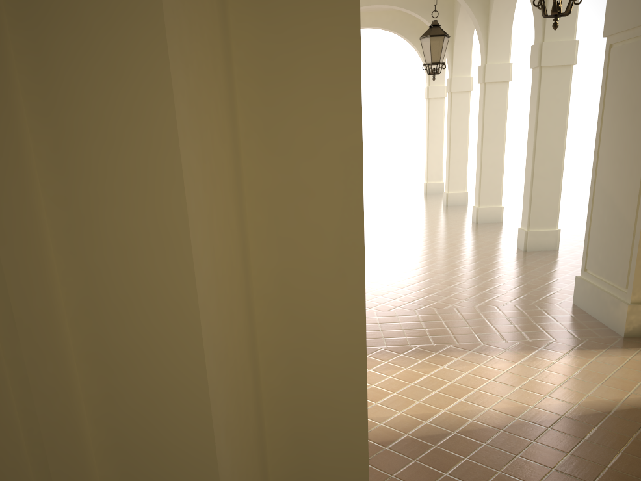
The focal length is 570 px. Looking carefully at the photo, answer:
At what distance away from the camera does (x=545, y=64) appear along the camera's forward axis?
37.8ft

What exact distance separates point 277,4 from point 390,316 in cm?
655

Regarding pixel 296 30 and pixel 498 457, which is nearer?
pixel 296 30

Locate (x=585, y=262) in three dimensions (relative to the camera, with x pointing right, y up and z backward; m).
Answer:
(3.80, -0.33, -8.24)

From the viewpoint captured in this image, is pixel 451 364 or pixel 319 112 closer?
pixel 319 112

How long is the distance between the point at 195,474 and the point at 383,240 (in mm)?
12942

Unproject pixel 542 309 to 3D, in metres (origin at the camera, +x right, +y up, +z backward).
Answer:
(3.24, -1.00, -8.28)

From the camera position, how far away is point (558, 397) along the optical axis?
5501 millimetres

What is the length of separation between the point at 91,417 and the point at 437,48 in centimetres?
936

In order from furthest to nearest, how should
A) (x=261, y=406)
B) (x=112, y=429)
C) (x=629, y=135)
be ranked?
(x=629, y=135)
(x=261, y=406)
(x=112, y=429)

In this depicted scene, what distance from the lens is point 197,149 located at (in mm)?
1391

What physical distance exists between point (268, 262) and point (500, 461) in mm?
3210

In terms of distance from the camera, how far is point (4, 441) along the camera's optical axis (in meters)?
1.04

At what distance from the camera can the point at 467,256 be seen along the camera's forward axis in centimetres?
1195

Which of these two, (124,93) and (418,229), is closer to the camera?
(124,93)

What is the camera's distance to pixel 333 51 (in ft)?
7.01

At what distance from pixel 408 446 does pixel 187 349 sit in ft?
12.8

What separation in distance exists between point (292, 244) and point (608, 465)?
142 inches

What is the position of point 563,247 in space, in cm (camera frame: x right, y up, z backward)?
(519, -17, -1233)

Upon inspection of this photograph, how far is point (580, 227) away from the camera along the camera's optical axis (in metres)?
14.7

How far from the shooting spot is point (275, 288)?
229 cm

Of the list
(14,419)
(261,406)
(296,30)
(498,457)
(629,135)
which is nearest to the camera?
(14,419)

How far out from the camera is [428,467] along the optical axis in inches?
172
